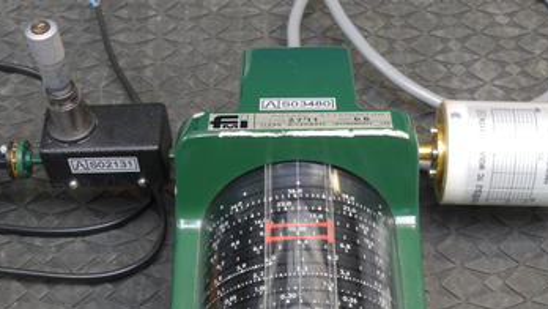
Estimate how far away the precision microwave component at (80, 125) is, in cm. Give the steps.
Edge pixels: (54, 22), (54, 183)
True size ~ 7.8 cm
Size in the image = 183 - 22 = 161 px
Focal length ~ 1020 px
Distance = focal length * true size / size in the image = 1020 * 7.8 / 161 = 49.4 cm
